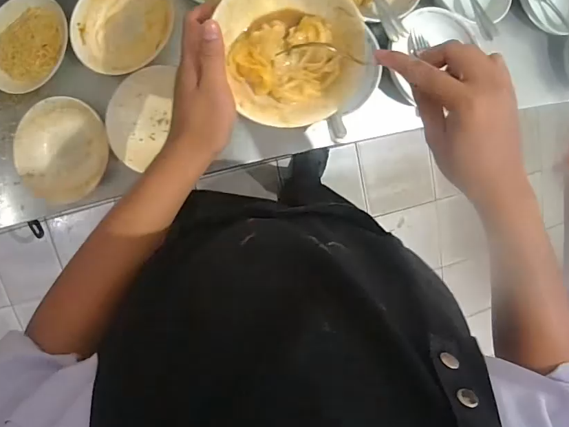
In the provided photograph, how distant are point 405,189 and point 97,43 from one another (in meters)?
1.286

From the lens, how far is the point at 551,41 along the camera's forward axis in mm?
678

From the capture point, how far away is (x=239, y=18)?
1.274ft

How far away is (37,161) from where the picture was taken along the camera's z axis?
56.2 cm

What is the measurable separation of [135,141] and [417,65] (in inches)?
17.35

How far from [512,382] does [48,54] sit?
0.679 m

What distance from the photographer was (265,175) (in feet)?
4.856

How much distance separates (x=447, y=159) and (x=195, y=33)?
25.3 centimetres

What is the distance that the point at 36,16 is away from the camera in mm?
514

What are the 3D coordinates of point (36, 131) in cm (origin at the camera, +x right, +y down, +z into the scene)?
(-37.1, -12.2, 54.8)

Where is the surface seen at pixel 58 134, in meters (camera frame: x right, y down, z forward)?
(-0.346, -0.120, 0.575)

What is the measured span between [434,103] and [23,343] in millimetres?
426

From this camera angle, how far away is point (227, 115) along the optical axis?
1.243ft

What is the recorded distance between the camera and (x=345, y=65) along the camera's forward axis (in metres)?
0.418

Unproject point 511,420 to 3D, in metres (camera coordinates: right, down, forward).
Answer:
(0.139, 0.127, 0.210)

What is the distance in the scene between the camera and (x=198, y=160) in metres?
0.389

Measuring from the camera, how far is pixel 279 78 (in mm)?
412
